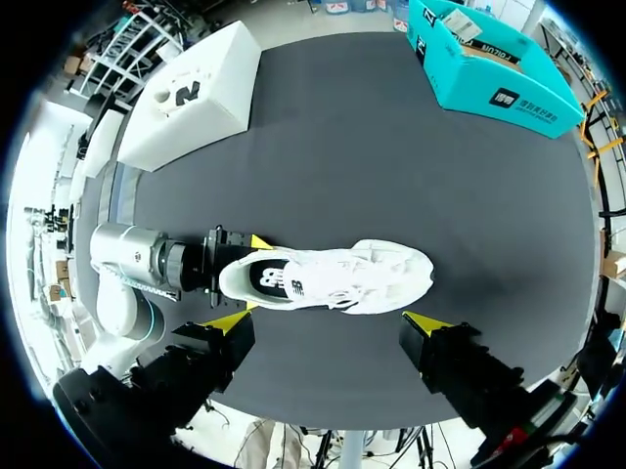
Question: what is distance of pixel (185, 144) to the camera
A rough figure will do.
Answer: 35 centimetres

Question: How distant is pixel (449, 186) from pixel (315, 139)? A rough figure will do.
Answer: 25 centimetres

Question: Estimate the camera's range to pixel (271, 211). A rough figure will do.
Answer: 35 centimetres

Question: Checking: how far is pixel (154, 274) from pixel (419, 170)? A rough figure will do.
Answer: 47 centimetres

